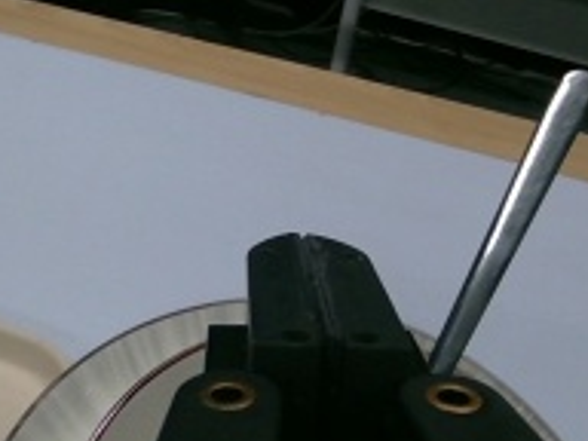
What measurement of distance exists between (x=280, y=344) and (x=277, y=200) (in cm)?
29.3

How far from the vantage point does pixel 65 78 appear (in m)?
0.470

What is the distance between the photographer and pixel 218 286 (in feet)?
1.026

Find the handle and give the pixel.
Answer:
(509,228)

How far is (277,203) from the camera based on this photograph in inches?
14.55

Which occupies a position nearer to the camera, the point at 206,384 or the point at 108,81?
the point at 206,384

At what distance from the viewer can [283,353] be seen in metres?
0.080

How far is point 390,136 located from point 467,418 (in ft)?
1.244

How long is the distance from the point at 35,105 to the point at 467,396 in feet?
1.376

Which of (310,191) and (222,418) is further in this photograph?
(310,191)

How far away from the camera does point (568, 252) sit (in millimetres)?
355

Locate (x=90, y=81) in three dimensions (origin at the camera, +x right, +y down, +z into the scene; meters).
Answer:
(-0.145, -0.099, 0.470)

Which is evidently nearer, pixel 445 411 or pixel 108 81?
pixel 445 411

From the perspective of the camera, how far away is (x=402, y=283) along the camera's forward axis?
1.065ft

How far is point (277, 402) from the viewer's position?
0.071 m

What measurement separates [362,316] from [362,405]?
1.2cm

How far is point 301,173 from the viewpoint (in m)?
0.396

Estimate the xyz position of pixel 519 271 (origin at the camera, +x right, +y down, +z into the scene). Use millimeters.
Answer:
(111, 26, 339)
